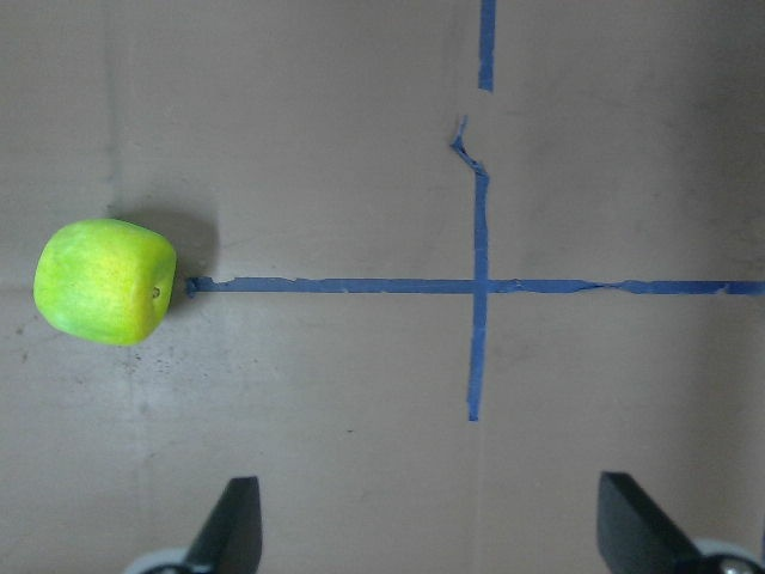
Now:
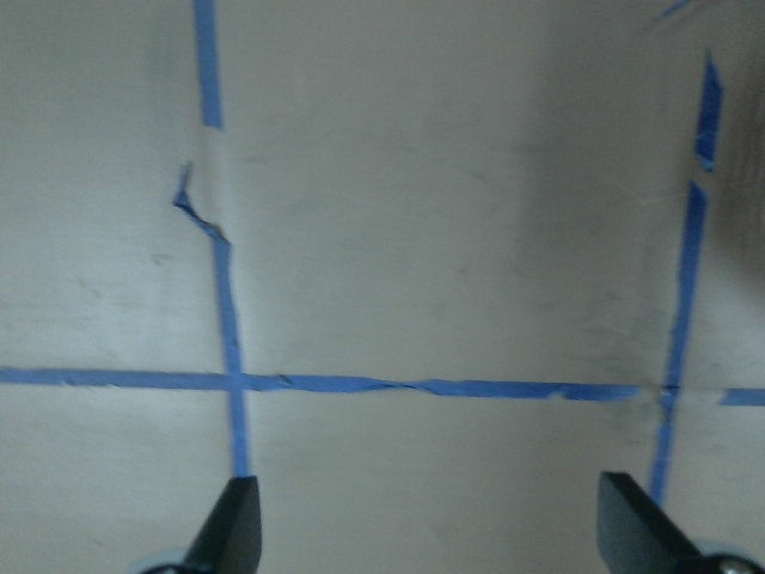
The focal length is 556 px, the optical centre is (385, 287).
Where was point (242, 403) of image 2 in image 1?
[484, 303]
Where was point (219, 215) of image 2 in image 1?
[483, 155]
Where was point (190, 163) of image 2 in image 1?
[466, 116]
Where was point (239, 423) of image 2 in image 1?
[481, 320]
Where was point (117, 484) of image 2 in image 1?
[377, 376]
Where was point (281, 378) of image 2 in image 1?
[517, 282]
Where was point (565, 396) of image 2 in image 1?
[728, 291]
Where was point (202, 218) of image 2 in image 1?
[471, 157]
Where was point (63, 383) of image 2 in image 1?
[345, 290]
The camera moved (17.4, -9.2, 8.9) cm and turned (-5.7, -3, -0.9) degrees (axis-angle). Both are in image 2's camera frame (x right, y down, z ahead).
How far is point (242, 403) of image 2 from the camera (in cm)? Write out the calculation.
Match in image 1: (484, 303)
Lens distortion: small
Corrected for the turn = (484, 303) rotated by (5.7, 3, 0.9) degrees = (515, 249)
Parallax in x = 515 − 242 = 273 px
Pixels from centre = 515 − 385 = 130 px
Depth = (focal length × move right − pixels from centre × move ahead) / parallax = (556 × 17.4 − 130 × 8.9) / 273 = (9674.4 − 1157) / 273 = 8517.4 / 273 = 31.2 cm
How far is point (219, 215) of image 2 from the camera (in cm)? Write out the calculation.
Match in image 1: (483, 155)
Lens distortion: small
Corrected for the turn = (483, 155) rotated by (5.7, 3, 0.9) degrees = (519, 95)
Parallax in x = 519 − 219 = 300 px
Pixels from centre = 519 − 385 = 134 px
Depth = (focal length × move right − pixels from centre × move ahead) / parallax = (556 × 17.4 − 134 × 8.9) / 300 = (9674.4 − 1192.6) / 300 = 8481.8 / 300 = 28.3 cm
